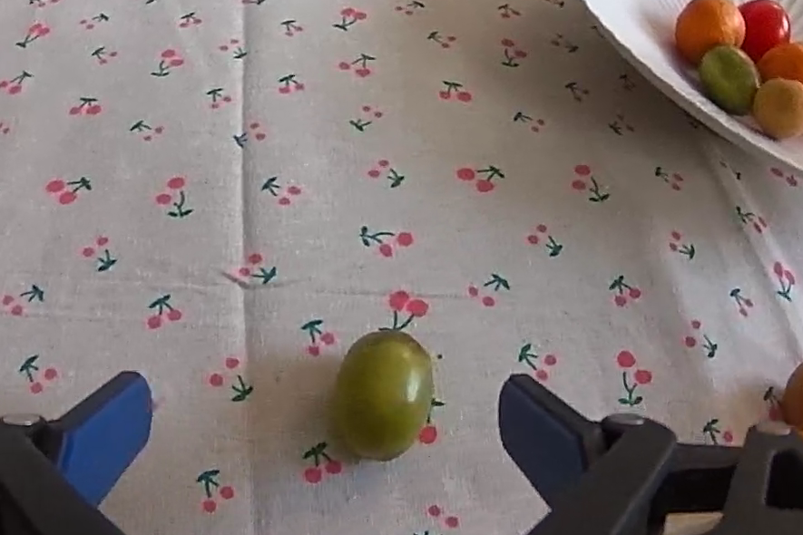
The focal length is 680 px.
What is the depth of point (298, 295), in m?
0.21
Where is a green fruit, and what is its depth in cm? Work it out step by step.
Location: (383, 382)
Edges: (370, 458), (396, 331)
Size in pixels = sqrt((396 - 370)^2 + (458 - 331)^2) = 130 px
True size ≈ 3.5 cm
Distance = focal length * true size / size in pixels = 680 * 3.5 / 130 = 18.3 cm
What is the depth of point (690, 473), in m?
0.08
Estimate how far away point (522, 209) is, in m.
0.24
